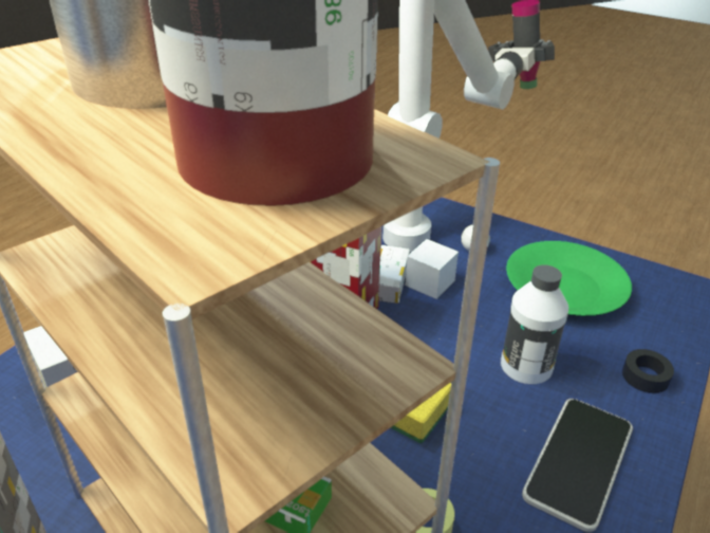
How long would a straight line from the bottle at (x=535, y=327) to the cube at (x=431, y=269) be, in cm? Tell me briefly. They're about 18.5 centimetres apart.
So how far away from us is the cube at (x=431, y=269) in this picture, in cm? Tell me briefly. I'd say 84.1 centimetres.
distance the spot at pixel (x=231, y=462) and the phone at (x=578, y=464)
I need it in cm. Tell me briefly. roughly 43.2 centimetres
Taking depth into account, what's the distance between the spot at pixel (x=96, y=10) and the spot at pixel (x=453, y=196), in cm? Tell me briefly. Somewhere around 211.8 centimetres.
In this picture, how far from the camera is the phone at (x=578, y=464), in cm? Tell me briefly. 64.2 centimetres.
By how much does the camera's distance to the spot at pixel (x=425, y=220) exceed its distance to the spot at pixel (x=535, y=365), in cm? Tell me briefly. I'd say 22.8 centimetres.
